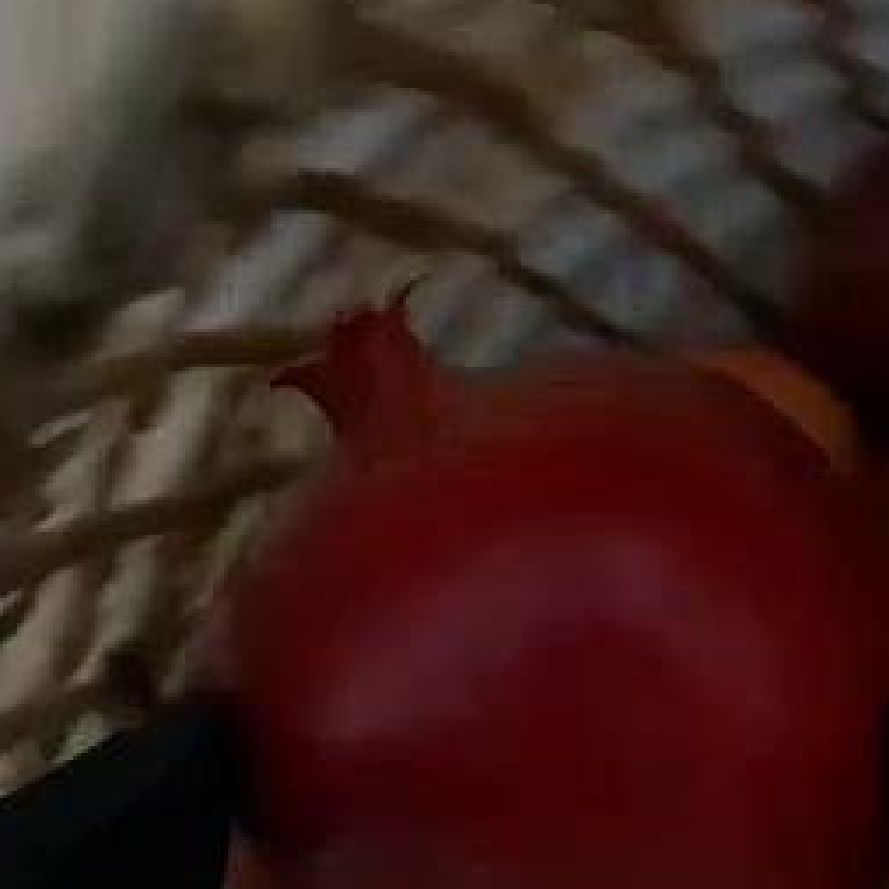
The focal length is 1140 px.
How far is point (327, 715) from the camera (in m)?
0.101
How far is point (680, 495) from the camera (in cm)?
10.4
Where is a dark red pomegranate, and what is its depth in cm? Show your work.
Position in the image: (554, 691)
Edges: (239, 712), (880, 712)
Size in the image = 880 - 239 = 641 px
True size ≈ 5.9 cm
Distance = focal length · true size / size in the image = 1140 · 5.9 / 641 = 10.5 cm
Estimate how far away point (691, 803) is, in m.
0.099
